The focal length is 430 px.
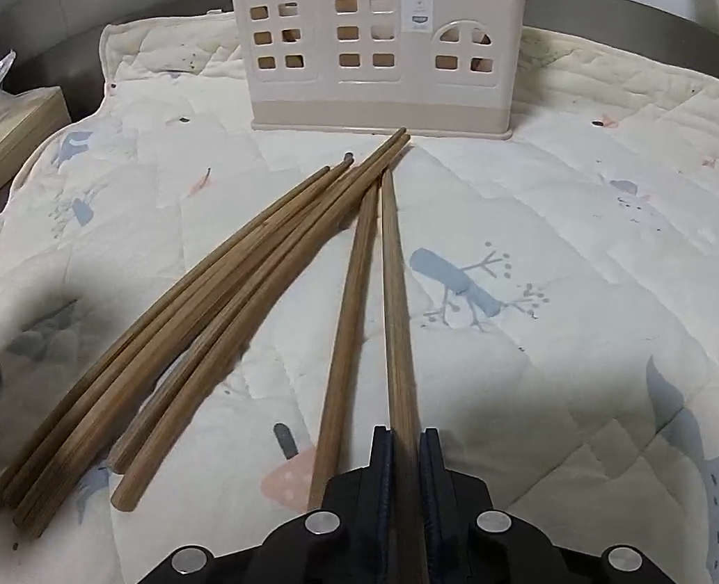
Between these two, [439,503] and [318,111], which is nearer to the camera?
[439,503]

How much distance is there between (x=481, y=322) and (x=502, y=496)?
2.67 inches

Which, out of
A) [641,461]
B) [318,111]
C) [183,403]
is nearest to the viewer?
[641,461]

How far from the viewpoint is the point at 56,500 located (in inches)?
4.40

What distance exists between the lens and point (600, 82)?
293 millimetres

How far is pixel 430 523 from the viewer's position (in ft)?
0.259

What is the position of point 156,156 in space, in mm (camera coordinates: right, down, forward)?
(-159, -107, 296)

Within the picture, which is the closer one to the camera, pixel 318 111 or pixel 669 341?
pixel 669 341

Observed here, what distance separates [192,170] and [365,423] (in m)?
0.220

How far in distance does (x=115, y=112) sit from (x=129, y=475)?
410 millimetres

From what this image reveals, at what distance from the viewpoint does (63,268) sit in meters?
0.211

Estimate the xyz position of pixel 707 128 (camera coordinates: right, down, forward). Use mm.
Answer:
(301, -158, 267)

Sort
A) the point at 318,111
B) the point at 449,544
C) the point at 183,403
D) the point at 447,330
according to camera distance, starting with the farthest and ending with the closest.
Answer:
the point at 318,111 > the point at 447,330 > the point at 183,403 > the point at 449,544

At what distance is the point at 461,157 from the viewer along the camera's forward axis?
25.1 centimetres

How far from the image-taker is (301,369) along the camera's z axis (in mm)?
149

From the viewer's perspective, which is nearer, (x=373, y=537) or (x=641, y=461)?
(x=373, y=537)

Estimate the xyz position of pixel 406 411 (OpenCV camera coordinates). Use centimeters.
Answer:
(1.5, 3.8, 13.1)

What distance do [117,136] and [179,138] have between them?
0.088 m

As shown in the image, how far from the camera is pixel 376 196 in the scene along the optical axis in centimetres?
21.9

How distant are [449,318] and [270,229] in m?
0.093

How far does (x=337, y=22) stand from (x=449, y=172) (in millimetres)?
122

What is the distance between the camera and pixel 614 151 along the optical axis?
0.851 ft

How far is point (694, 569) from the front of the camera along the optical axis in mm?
79
